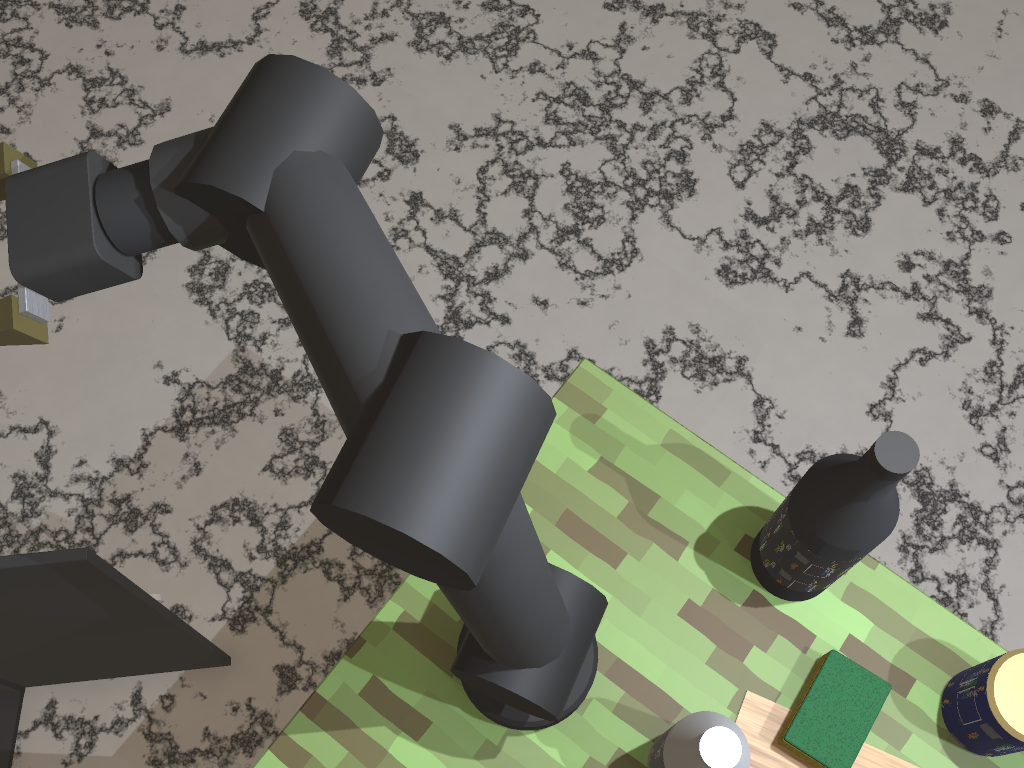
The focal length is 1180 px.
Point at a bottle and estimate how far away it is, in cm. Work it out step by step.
Pixel: (832, 518)
Endpoints: (802, 477), (873, 548)
Apparent span = sqrt((873 - 802)^2 + (548 - 477)^2) = 100 px
Physical span: about 7.3 cm
Distance from the camera = focal length * physical span / apparent span = 1180 * 7.3 / 100 = 86.1 cm
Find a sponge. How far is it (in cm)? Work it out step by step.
Pixel: (834, 712)
Endpoints: (801, 696), (868, 732)
Apparent span = sqrt((868 - 801)^2 + (732 - 696)^2) = 76 px
Physical span: about 6.1 cm
Distance from the camera = focal length * physical span / apparent span = 1180 * 6.1 / 76 = 94.7 cm
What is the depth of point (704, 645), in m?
1.03
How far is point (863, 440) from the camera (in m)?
2.10
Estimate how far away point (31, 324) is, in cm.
74.5
